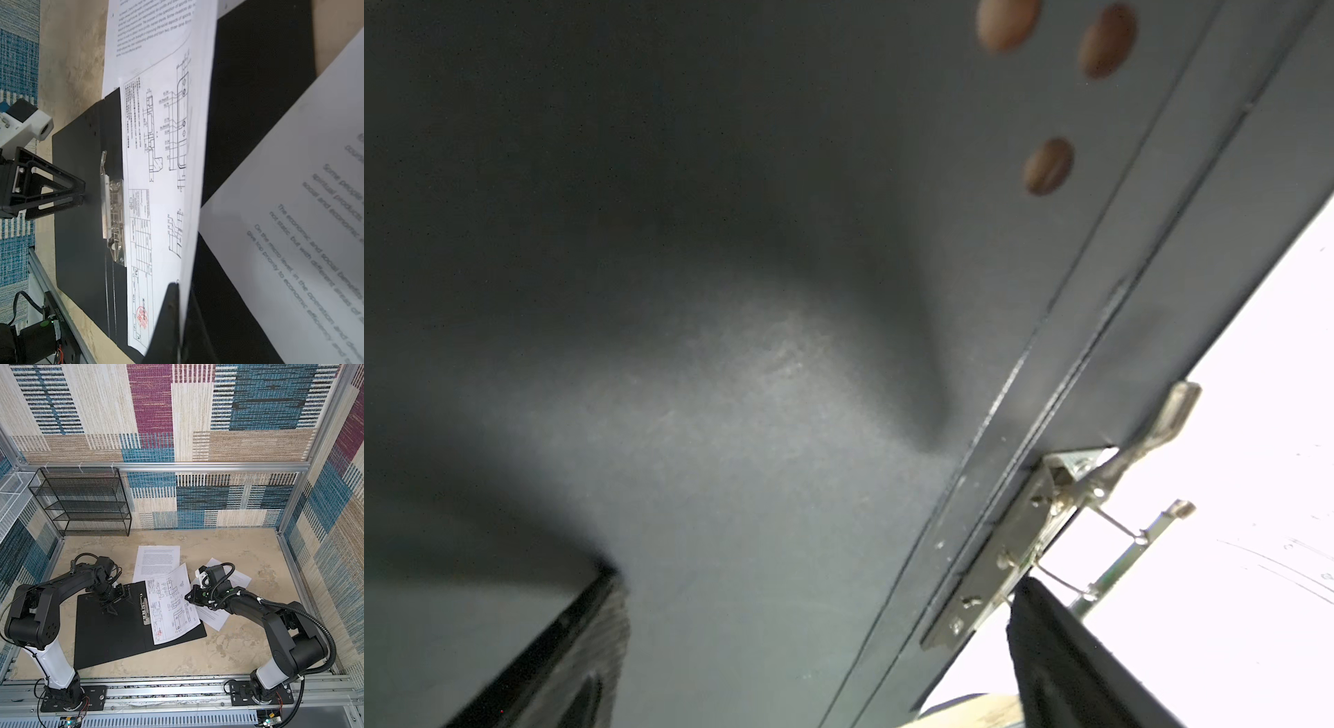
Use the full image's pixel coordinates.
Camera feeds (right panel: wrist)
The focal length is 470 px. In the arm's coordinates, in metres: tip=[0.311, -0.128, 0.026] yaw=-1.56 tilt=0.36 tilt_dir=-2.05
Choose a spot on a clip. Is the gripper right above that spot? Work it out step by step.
Clip: at (1037, 526)
Going straight down, the gripper lands at: (809, 538)
Offset right in the picture ≈ 0.066 m
Offset up in the picture ≈ -0.021 m (as if seen from straight overhead; perspective puts the point's pixel above the landing spot)
Picture right, in the arm's axes = (cos(yaw), sin(yaw)) = (cos(-1.56), sin(-1.56)) = (0.011, -1.000)
Picture up, in the arm's axes = (-sin(yaw), cos(yaw)) = (1.000, 0.011)
Move = offset right × picture right + offset up × picture up = 0.066 × (0.011, -1.000) + (-0.021) × (1.000, 0.011) = (-0.020, -0.066) m
New position = tip + move = (0.311, -0.128) + (-0.020, -0.066) = (0.291, -0.194) m
Length of the move = √((-0.020)² + (-0.066)²) = 0.069 m
Lined up (within 0.02 m)? 0.069 ≥ 0.02, so no
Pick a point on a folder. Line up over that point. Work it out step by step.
Folder: at (691, 297)
Going straight down, the gripper lands at: (809, 538)
Offset right in the picture ≈ -0.015 m
Offset up in the picture ≈ 0.064 m
Picture right, in the arm's axes = (cos(yaw), sin(yaw)) = (cos(-1.56), sin(-1.56)) = (0.011, -1.000)
Picture up, in the arm's axes = (-sin(yaw), cos(yaw)) = (1.000, 0.011)
Move = offset right × picture right + offset up × picture up = -0.015 × (0.011, -1.000) + 0.064 × (1.000, 0.011) = (0.064, 0.016) m
New position = tip + move = (0.311, -0.128) + (0.064, 0.016) = (0.375, -0.112) m
Length of the move = √(0.064² + 0.016²) = 0.066 m
Lined up before moving (within 0.02 m)? 0.066 ≥ 0.02, so no
